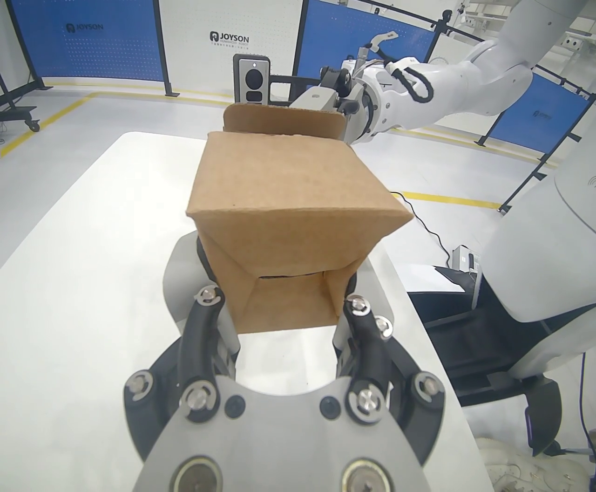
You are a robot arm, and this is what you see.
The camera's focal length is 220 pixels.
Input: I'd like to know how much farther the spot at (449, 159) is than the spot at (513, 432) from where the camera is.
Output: Around 204 centimetres, I think.
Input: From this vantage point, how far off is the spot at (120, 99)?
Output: 227 centimetres.
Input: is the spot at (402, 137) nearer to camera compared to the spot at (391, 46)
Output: No
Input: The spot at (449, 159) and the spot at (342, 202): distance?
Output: Close to 321 centimetres.
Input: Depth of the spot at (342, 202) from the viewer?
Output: It's 8 centimetres away.
